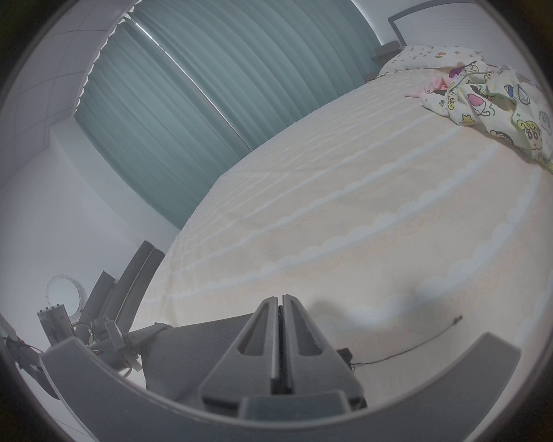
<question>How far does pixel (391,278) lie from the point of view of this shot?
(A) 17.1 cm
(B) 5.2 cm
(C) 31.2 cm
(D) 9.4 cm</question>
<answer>D</answer>
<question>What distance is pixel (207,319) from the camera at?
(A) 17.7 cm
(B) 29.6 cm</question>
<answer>A</answer>
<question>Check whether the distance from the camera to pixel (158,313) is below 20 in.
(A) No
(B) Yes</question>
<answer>B</answer>
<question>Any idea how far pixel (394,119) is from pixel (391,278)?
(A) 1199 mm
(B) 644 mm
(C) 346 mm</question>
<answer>C</answer>
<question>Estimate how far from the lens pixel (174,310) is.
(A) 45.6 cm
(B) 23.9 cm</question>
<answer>B</answer>
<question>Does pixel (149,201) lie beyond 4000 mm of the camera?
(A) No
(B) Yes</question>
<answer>A</answer>
